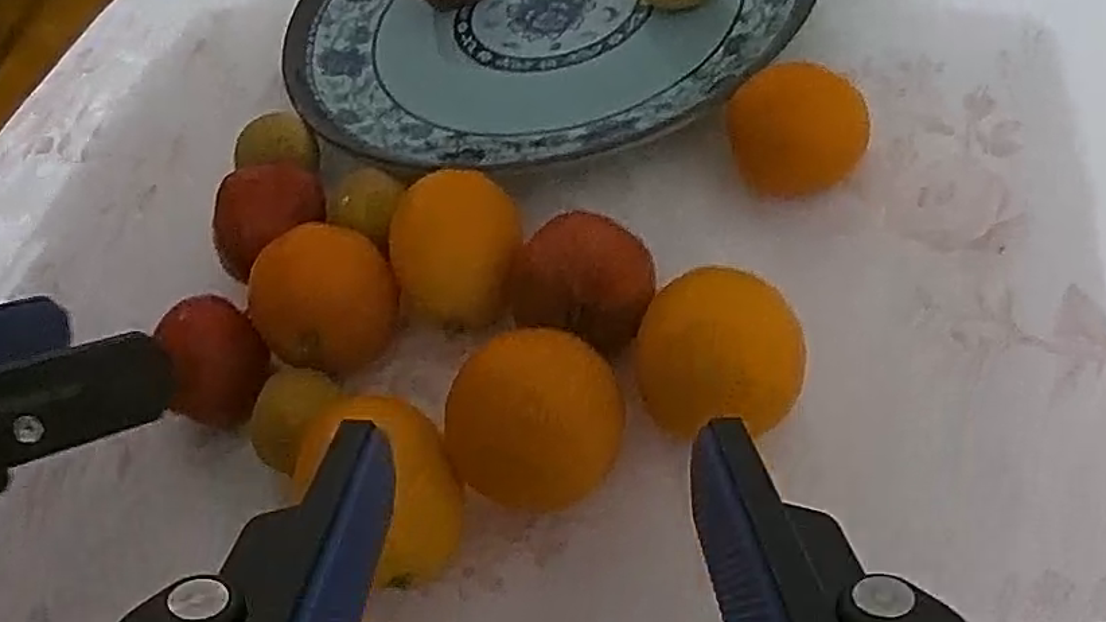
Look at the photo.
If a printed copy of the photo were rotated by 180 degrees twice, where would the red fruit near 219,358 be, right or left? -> Left
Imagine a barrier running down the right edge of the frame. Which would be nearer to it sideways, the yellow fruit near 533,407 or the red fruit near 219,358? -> The yellow fruit
